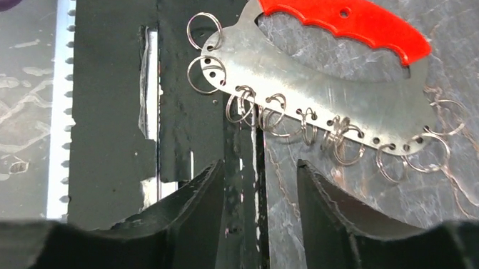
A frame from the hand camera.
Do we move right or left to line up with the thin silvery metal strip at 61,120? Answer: left
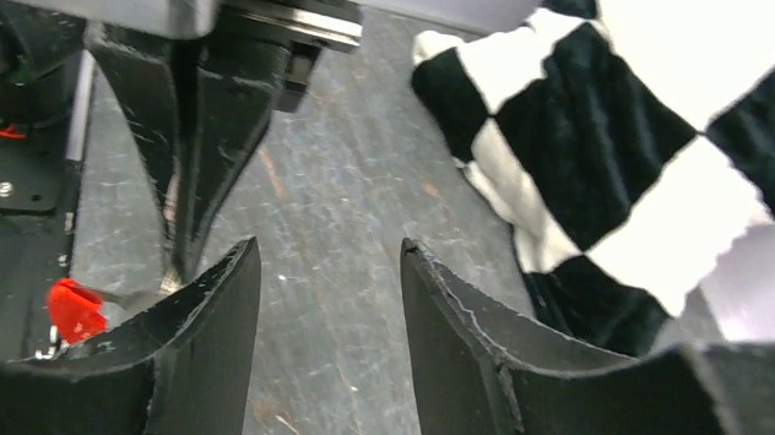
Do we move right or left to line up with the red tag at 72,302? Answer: left
